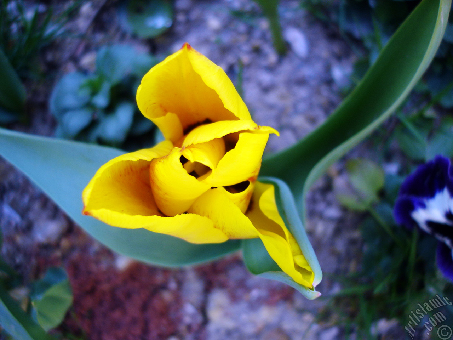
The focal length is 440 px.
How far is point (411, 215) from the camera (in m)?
0.177
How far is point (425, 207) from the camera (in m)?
0.169
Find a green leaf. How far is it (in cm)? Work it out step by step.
Location: (298, 232)
Edge pixels: (276, 178), (287, 284)
Apparent span = sqrt((287 - 276)^2 + (284 - 178)^2) = 107 px
Actual span: about 3.2 cm
Distance = focal length * actual span / apparent span = 440 * 3.2 / 107 = 13.2 cm
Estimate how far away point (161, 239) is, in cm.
15.5
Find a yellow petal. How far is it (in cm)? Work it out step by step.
Location: (166, 225)
Edge pixels: (89, 214), (226, 237)
Apparent span = sqrt((226 - 89)^2 + (237 - 214)^2) = 139 px
Actual span: about 3.5 cm
Distance = focal length * actual span / apparent span = 440 * 3.5 / 139 = 11.1 cm
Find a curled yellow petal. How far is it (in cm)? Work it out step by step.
Location: (188, 93)
Edge pixels: (137, 89), (241, 98)
Apparent span = sqrt((241 - 137)^2 + (98 - 89)^2) = 104 px
Actual span: about 3.0 cm
Distance = focal length * actual span / apparent span = 440 * 3.0 / 104 = 12.7 cm
